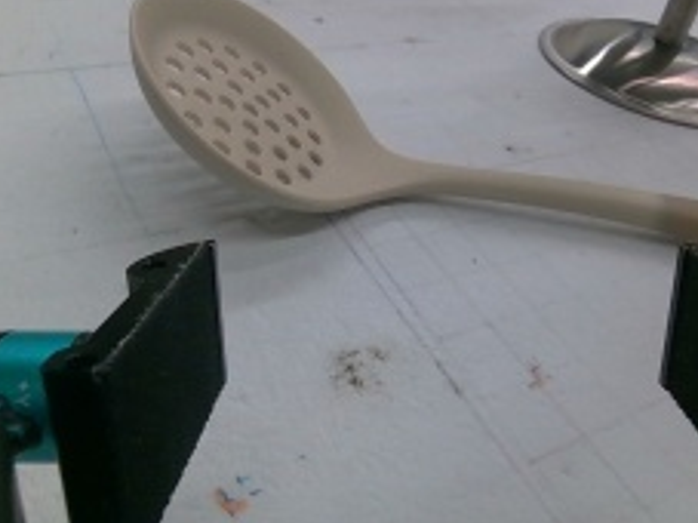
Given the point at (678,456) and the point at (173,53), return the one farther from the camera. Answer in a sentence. The point at (173,53), it's more distant.
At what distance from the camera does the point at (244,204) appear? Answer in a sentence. It's about 251mm away.
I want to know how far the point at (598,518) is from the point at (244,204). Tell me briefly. Roughly 158mm.
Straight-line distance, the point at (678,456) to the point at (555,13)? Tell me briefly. roughly 363mm
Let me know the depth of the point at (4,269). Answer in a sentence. The point at (4,269) sits about 211mm away.
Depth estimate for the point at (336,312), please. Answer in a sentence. The camera is 215mm from the point at (336,312).
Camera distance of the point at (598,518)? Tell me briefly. Close to 170mm.
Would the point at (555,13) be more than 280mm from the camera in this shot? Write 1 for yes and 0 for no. 1
